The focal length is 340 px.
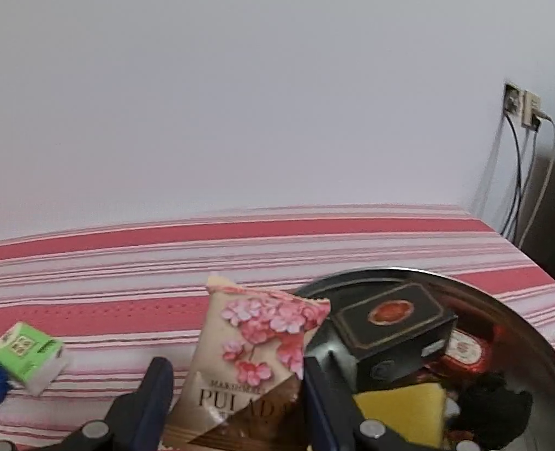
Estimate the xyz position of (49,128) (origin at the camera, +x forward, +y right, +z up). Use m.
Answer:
(0.370, -0.305, 0.148)

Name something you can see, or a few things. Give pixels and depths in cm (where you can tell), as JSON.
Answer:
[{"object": "beige snack packet", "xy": [243, 373], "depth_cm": 10.7}, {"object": "black box", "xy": [393, 334], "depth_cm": 22.1}, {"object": "yellow sponge", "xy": [401, 414]}, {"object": "green-and-white small box", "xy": [28, 351], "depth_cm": 20.1}]

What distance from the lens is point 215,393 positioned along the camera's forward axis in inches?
4.01

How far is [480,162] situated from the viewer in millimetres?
547

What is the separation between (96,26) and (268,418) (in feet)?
1.511

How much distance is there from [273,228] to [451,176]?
0.359m

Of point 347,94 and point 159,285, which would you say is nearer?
point 159,285

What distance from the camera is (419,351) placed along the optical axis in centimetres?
22.7

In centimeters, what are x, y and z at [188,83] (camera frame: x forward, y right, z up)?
(40.7, -11.2, 19.3)

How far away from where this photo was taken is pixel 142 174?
44.5cm

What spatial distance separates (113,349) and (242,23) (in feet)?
1.365

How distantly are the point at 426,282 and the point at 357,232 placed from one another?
195mm

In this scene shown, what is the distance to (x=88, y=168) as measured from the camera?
415 mm

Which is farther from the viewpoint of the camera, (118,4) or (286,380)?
(118,4)

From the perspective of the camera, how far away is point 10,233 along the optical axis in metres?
0.408

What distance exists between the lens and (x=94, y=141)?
402 mm

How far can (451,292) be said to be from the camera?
0.935ft

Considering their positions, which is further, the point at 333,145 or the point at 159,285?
the point at 333,145
